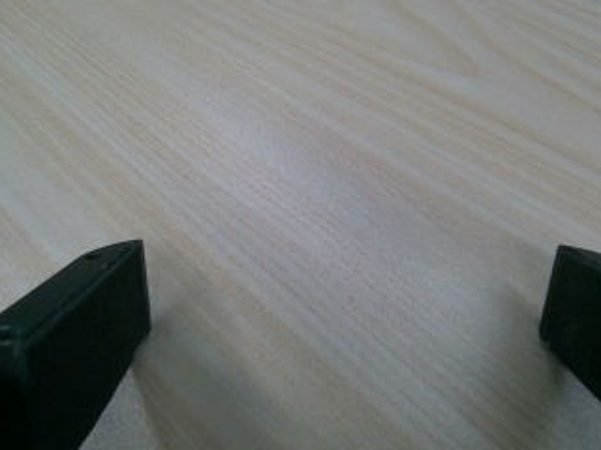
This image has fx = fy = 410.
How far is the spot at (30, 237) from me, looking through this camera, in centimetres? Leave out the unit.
10.9
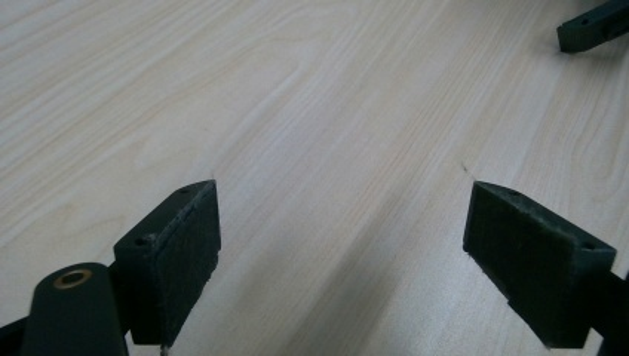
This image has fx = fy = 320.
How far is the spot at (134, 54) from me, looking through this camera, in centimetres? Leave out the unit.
17.1
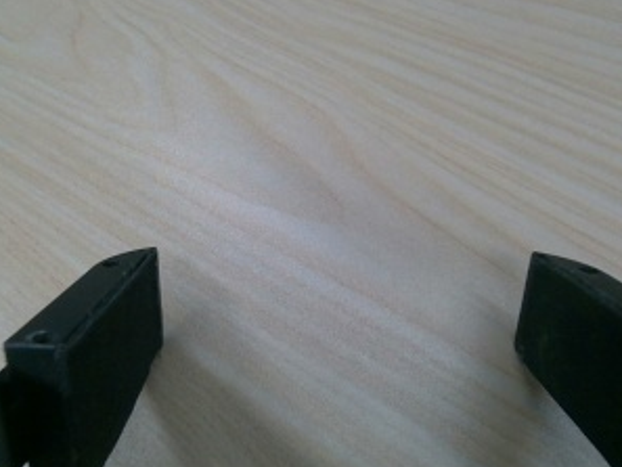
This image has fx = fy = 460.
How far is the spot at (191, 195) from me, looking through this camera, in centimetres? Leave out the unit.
12.1
